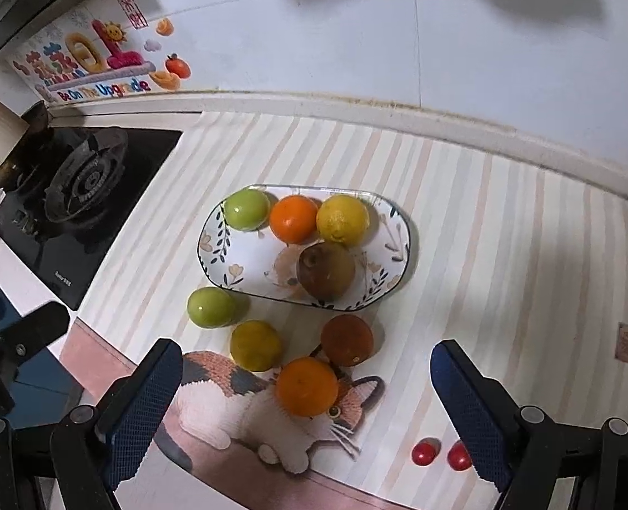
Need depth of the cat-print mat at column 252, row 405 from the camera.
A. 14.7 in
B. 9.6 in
A
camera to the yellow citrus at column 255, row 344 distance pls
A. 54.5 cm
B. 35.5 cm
B
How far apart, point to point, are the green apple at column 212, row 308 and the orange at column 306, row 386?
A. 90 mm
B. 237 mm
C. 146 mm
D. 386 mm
C
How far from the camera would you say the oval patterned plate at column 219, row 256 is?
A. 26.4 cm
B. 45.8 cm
B
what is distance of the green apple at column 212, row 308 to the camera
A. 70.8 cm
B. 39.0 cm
B
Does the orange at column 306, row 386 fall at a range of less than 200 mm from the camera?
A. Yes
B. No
B
